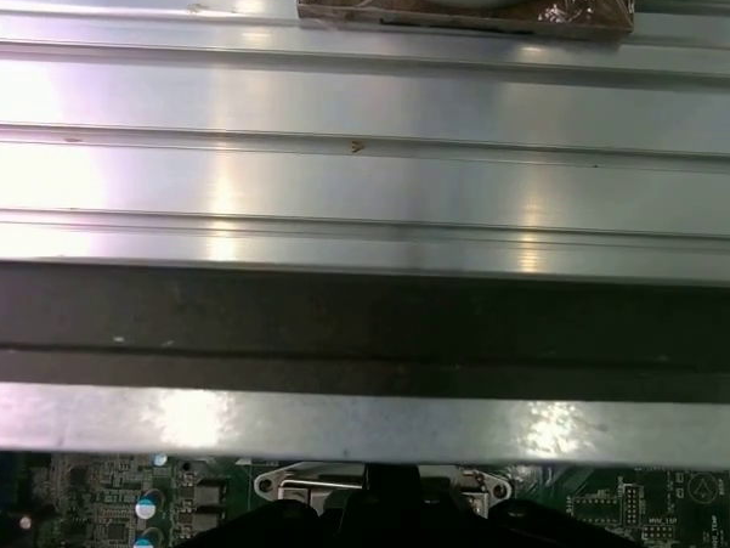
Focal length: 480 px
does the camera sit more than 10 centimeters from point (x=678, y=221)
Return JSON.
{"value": true}
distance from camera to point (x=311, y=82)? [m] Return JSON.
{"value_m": 0.230}
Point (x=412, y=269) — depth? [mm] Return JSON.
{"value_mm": 230}
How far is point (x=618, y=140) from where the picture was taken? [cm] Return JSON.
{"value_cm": 23.3}
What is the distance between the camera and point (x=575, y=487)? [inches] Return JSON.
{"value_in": 7.6}
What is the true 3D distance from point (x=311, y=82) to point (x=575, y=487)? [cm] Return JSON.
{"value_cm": 21.3}
